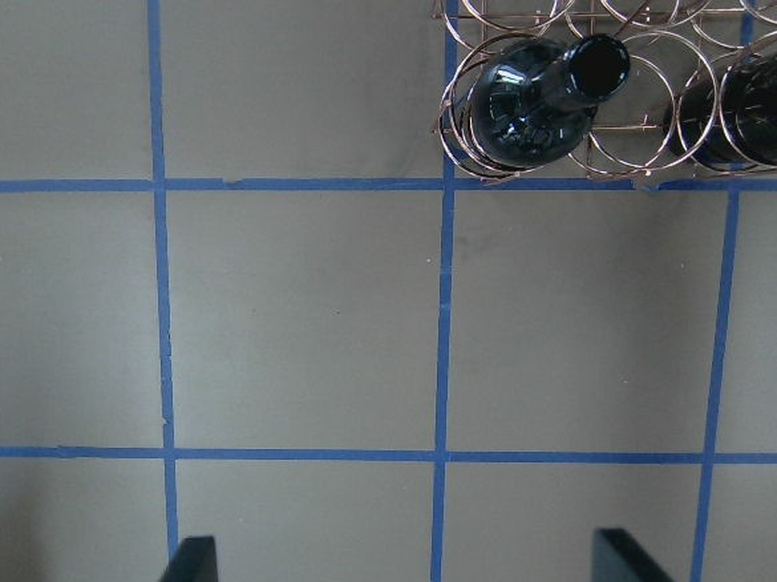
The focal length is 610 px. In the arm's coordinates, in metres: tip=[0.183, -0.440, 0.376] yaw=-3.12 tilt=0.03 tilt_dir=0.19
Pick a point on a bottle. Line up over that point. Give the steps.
Bottle: at (533, 98)
Spot straight below the gripper: (384, 342)
Error right in the picture ~ 0.076 m
Error up in the picture ~ 0.155 m
Picture right, in the arm's axes = (cos(yaw), sin(yaw)) = (cos(-3.12), sin(-3.12)) = (-1.000, -0.022)
Picture up, in the arm's axes = (-sin(yaw), cos(yaw)) = (0.022, -1.000)
Move = error right * picture right + error up * picture up = 0.076 * (-1.000, -0.022) + 0.155 * (0.022, -1.000) = (-0.073, -0.157) m
New position = tip + move = (0.183, -0.440) + (-0.073, -0.157) = (0.110, -0.597) m
Distance to move = sqrt((-0.073)**2 + (-0.157)**2) = 0.173 m
Already lined up (within 0.02 m)? 0.173 >= 0.02, so no
